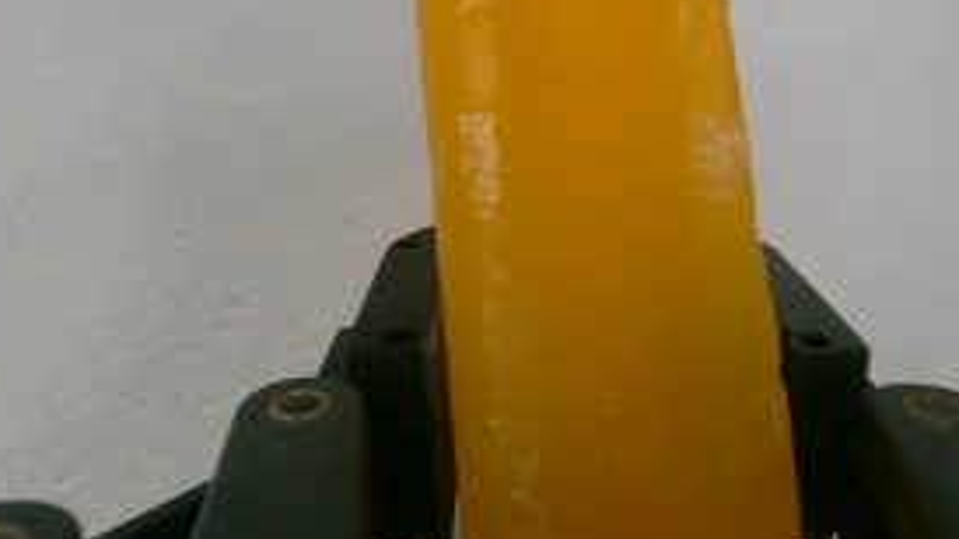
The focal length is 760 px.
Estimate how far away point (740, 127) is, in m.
0.08
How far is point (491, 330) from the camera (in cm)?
7.6
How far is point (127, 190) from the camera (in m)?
0.14
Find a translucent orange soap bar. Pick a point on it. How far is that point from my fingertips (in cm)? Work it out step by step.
Where the fingertips would meet: pixel (593, 321), depth ~ 11.2 cm
Translucent orange soap bar: pixel (621, 404), depth ~ 7.5 cm
Forward = object depth - fingertip depth = 7.5 - 11.2 = -3.7 cm
Right of the fingertips ~ 0.0 cm
Down from the fingertips ~ 0.7 cm
Straight-line distance = sqrt(forward**2 + right**2 + down**2) = sqrt((-3.7)**2 + 0.0**2 + 0.7**2) = 3.8 cm
